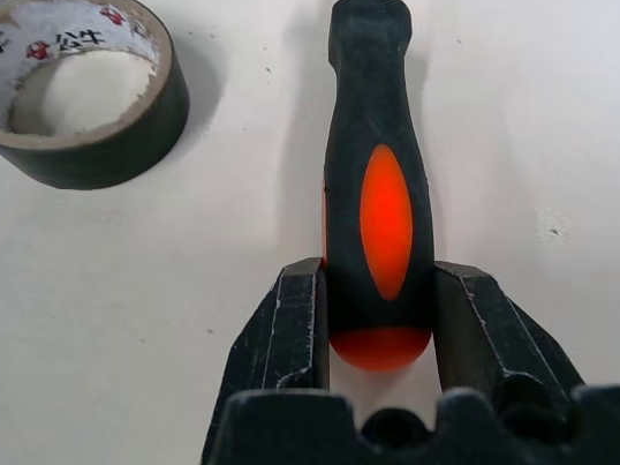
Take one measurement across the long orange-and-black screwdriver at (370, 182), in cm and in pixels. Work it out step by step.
True span ≈ 2.3 cm
Edge pixels: (325, 182), (426, 182)
Span in pixels = 426 - 325 = 101 px
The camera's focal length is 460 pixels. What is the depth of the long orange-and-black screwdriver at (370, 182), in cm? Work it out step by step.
Depth = focal length * true span / span in pixels = 460 * 2.3 / 101 = 10.5 cm
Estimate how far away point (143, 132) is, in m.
0.115
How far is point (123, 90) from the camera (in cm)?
12.9
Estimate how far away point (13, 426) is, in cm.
9.8
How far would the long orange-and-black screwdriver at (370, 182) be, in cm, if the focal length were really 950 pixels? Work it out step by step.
Depth = focal length * true span / span in pixels = 950 * 2.3 / 101 = 21.6 cm
